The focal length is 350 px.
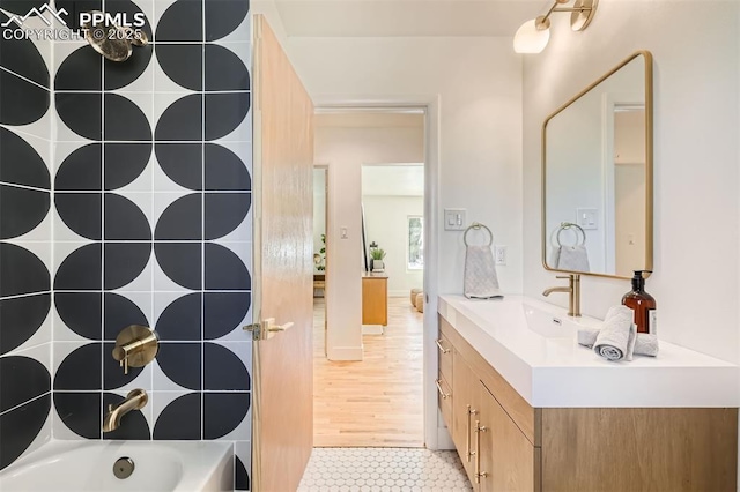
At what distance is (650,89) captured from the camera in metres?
1.11

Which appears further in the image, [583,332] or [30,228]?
[30,228]

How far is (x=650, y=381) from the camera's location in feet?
2.75

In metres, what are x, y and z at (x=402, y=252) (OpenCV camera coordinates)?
(0.76, 0.15, 8.05)

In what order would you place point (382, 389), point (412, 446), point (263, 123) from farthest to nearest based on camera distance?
point (382, 389) → point (412, 446) → point (263, 123)

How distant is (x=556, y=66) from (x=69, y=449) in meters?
2.64

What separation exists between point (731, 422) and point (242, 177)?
1.65m

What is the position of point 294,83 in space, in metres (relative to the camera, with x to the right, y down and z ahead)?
(-0.33, -0.72, 1.54)

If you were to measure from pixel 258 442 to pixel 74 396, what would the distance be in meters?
0.81

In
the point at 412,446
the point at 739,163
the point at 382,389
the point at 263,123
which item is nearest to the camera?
the point at 739,163

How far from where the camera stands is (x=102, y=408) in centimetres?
138

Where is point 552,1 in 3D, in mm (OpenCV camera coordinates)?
(892, -1198, 1713)

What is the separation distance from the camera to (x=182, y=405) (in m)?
1.39

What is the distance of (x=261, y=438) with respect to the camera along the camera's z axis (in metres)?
1.20

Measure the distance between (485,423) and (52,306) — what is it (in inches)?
66.9

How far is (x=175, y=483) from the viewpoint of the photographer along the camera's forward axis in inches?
50.4

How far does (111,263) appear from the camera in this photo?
138 cm

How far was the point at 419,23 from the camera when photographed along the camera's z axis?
1.91 metres

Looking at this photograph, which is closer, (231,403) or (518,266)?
(231,403)

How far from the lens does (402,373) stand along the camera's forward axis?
320 centimetres

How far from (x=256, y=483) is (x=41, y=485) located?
771mm

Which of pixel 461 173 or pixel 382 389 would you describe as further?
pixel 382 389

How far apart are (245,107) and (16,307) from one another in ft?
3.57
